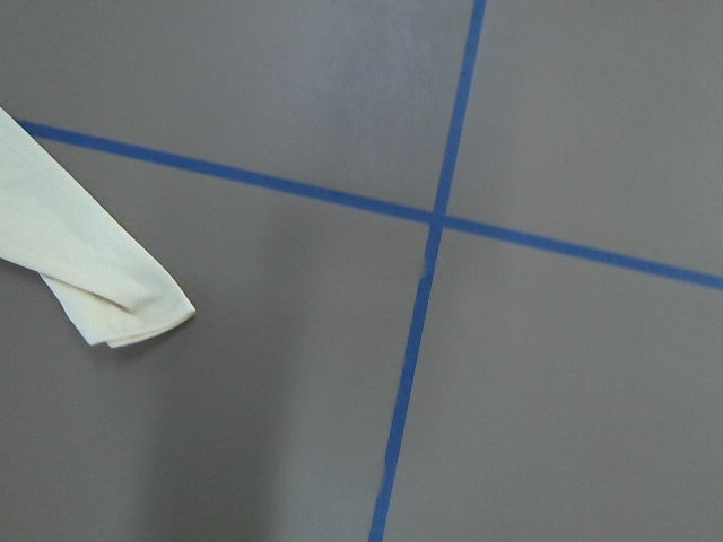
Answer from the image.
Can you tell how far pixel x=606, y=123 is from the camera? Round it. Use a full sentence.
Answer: Judging by eye, pixel x=606, y=123 is 42 centimetres from the camera.
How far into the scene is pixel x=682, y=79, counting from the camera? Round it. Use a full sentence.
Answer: The estimated depth of pixel x=682, y=79 from the camera is 42 centimetres.
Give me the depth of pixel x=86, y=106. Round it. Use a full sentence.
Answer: Along the camera's viewing axis, pixel x=86, y=106 is 39 centimetres out.
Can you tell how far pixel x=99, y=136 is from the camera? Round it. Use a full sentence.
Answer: The picture puts pixel x=99, y=136 at a depth of 39 centimetres.
